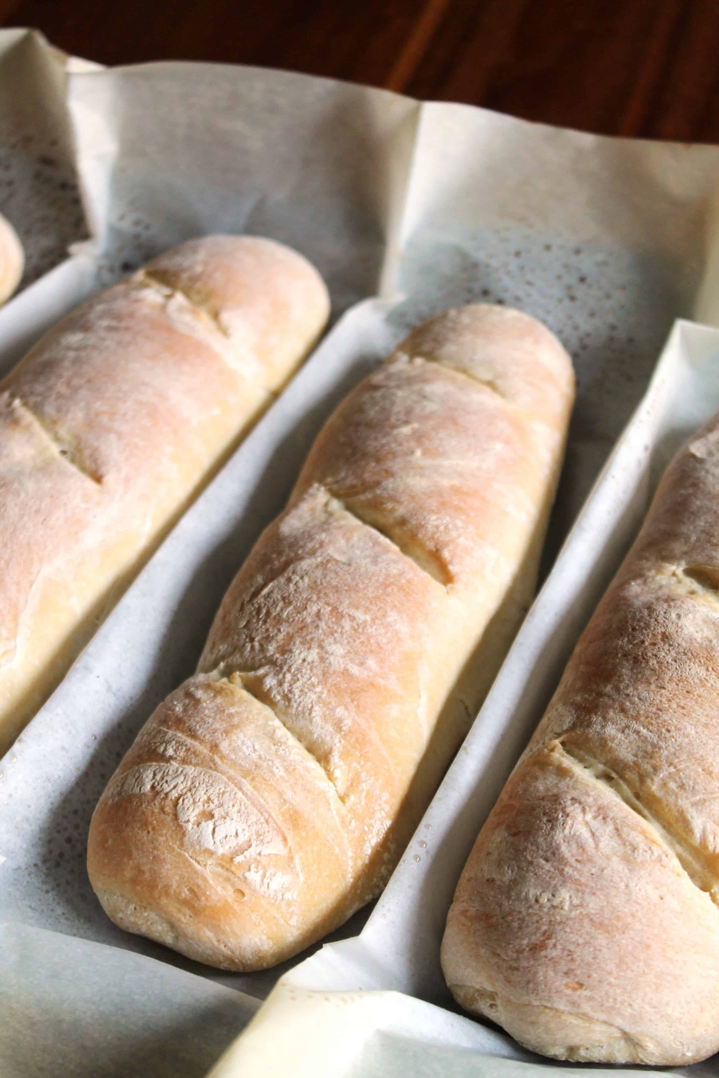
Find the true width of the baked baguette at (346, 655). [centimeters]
8.1 centimeters.
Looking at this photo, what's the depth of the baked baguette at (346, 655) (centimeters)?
40.2 centimeters.
